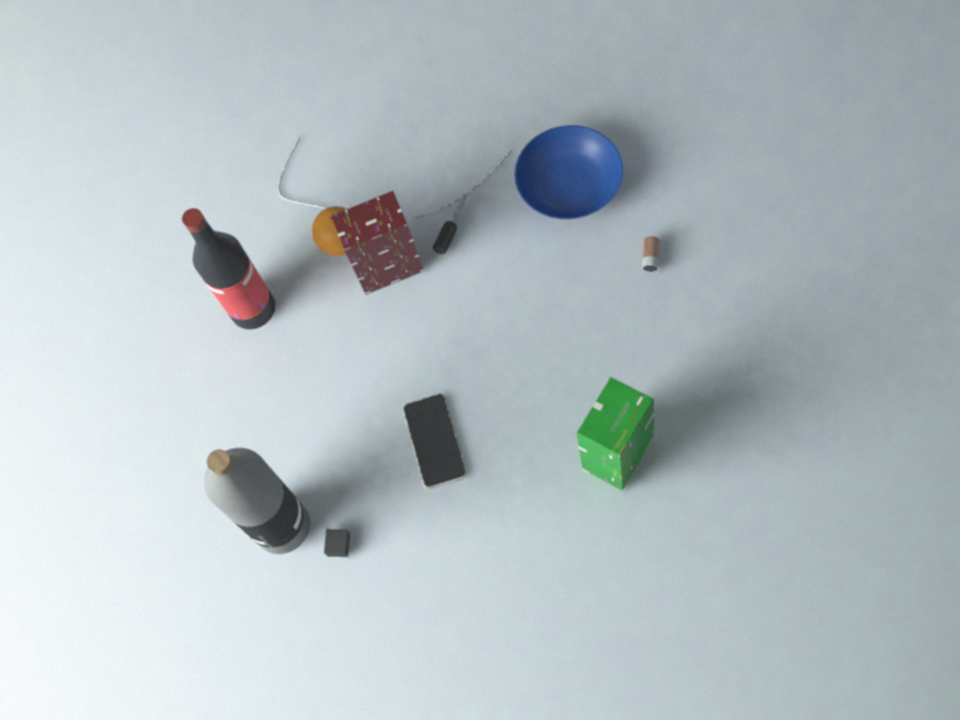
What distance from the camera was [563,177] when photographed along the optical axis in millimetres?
2109

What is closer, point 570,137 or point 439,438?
point 439,438

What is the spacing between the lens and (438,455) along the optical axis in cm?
194.7

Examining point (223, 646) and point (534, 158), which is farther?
point (534, 158)

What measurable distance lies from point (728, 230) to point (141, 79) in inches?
41.60

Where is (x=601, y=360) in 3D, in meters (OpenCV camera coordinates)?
(0.185, 0.001, 1.982)

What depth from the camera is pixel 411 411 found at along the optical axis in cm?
197.9

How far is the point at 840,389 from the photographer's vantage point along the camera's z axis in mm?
1919

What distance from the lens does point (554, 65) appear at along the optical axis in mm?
2199

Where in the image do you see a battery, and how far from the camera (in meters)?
(651, 254), 2.012 meters

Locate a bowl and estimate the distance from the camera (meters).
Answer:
(568,172), 2.111 meters

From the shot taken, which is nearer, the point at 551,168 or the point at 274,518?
the point at 274,518

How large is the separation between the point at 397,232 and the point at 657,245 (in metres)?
0.406

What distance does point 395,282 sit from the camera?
2.073 metres

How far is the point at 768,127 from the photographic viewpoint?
210.3 cm

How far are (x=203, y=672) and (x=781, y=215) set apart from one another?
3.652ft

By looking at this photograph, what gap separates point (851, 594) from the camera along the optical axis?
5.917ft

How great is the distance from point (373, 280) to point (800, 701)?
0.884 m

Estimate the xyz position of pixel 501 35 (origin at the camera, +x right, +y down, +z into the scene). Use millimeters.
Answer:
(37, -557, 2235)
